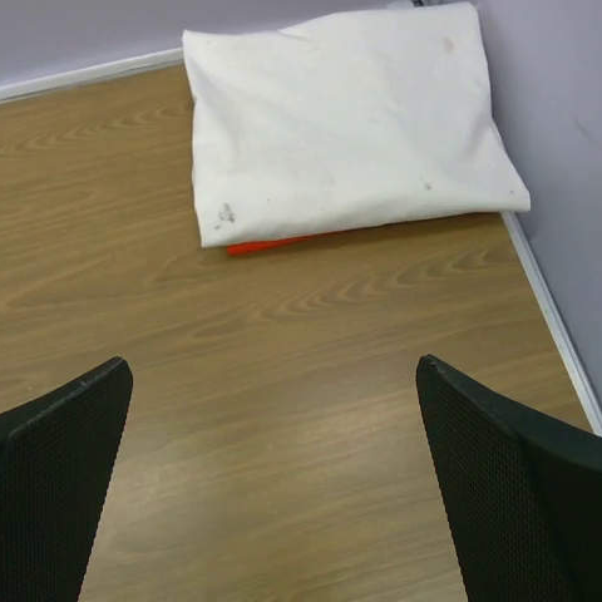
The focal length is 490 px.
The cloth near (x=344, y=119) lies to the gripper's right.
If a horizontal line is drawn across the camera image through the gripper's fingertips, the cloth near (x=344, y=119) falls above it.
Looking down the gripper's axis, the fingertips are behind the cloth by 30.4 cm.
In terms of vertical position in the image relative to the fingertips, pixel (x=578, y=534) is further down.
